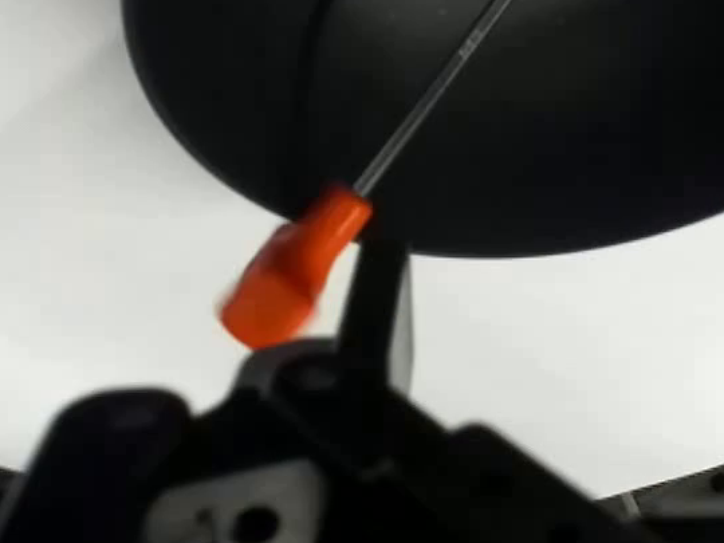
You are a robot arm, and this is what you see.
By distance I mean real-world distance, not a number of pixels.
distance the point at (288, 532) and the point at (199, 487)
Answer:
1.3 cm.
From the camera, how far is the point at (288, 532)?
(A) 12.0 cm
(B) 5.7 cm
(C) 1.3 cm
(D) 2.7 cm
Answer:
A
Of the point at (535, 421) and the point at (365, 353), which is a longer way from the camera?
(A) the point at (535, 421)
(B) the point at (365, 353)
Answer:
A
How far apart are the point at (528, 469) and the point at (535, 421) in real space, point to point?
(A) 48.9 cm
(B) 30.9 cm
Answer:
B
The point at (94, 404) from the point at (365, 353), distance?
(A) 3.2 cm
(B) 6.9 cm
Answer:
A
the point at (511, 527) vs the point at (199, 487), which is further away
(A) the point at (199, 487)
(B) the point at (511, 527)
Answer:
A
